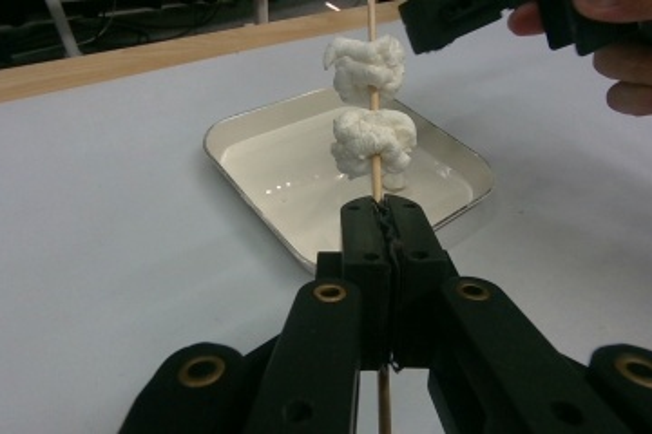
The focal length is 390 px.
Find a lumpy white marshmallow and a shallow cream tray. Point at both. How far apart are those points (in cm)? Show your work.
Lumpy white marshmallow: at (368, 62), depth ~ 10.1 cm
Shallow cream tray: at (267, 145), depth ~ 28.1 cm
Gap across the image ~ 6.1 cm
Depth gap = 28.1 - 10.1 = 18.0 cm
Total distance = sqrt(gap across the image**2 + depth gap**2) = sqrt(6.1**2 + 18.0**2) = 19.0 cm
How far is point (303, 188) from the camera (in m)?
0.254
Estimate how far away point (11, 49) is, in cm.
148.1
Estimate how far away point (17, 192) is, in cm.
23.1
